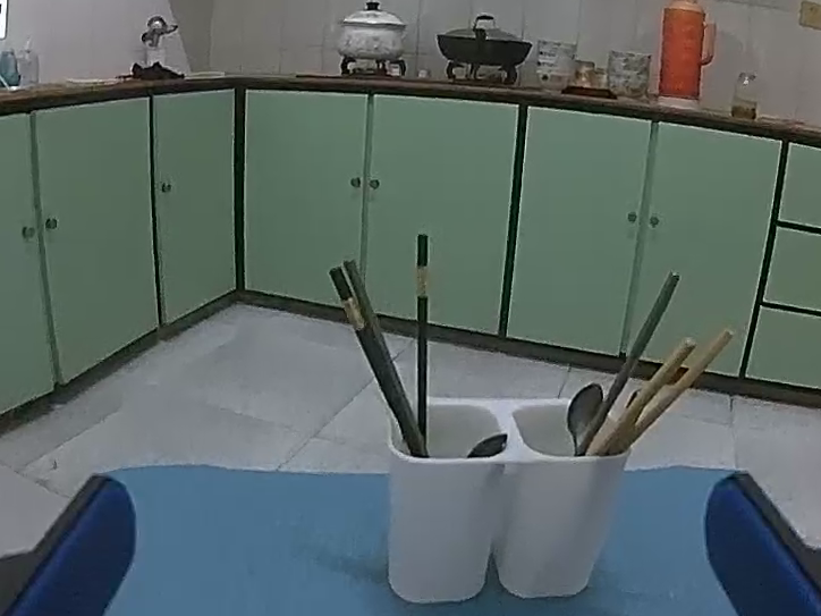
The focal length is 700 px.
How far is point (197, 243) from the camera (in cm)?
212.9
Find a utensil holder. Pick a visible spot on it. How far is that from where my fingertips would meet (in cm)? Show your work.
Where the fingertips would meet: pixel (420, 474), depth ≈ 13.1 cm
Utensil holder: pixel (451, 496), depth ≈ 40.6 cm
Forward = object depth - fingertip depth = 40.6 - 13.1 = 27.5 cm
Right of the fingertips ≈ 1.8 cm
Down from the fingertips ≈ 8.7 cm
Straight-line distance = √(forward² + right² + down²) = √(27.5² + 1.8² + 8.7²) = 28.9 cm
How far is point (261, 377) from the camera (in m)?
1.876
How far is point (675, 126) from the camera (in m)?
1.751
